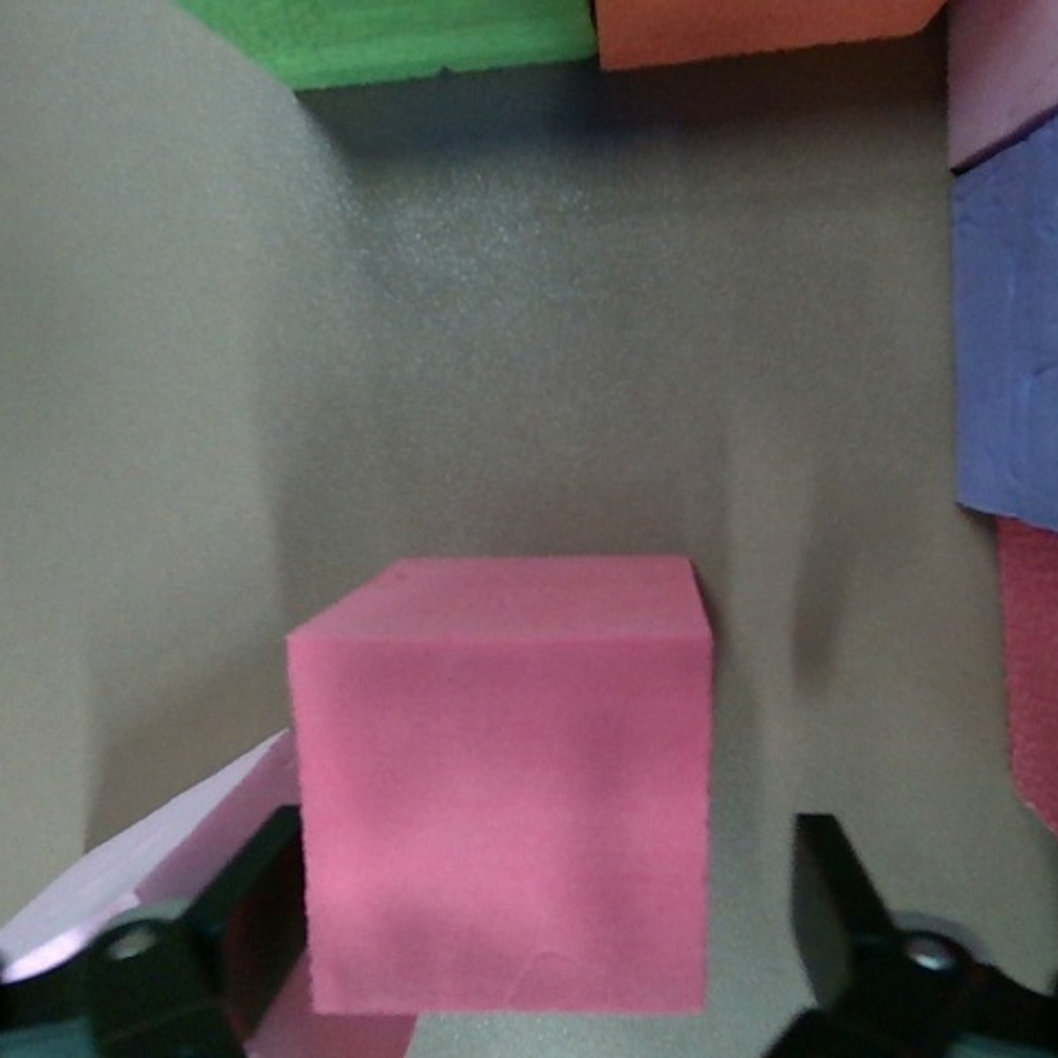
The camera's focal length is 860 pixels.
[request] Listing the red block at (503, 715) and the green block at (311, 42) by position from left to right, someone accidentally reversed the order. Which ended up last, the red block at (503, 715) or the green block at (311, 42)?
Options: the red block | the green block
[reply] the green block
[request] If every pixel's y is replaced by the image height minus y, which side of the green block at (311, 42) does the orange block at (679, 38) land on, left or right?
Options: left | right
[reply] right
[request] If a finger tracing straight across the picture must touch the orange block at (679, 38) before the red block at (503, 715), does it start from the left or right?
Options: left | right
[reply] right
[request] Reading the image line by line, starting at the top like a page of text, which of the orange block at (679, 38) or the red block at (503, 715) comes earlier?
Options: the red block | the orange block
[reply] the orange block
